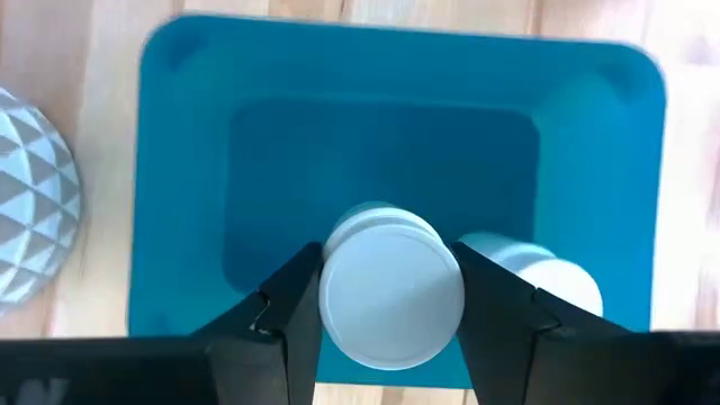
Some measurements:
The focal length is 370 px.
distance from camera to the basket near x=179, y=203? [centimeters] 14.9
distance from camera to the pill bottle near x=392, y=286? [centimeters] 8.5
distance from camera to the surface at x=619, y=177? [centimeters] 14.3
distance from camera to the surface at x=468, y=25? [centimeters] 19.3
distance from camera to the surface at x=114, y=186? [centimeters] 19.0
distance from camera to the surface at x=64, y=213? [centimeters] 17.4
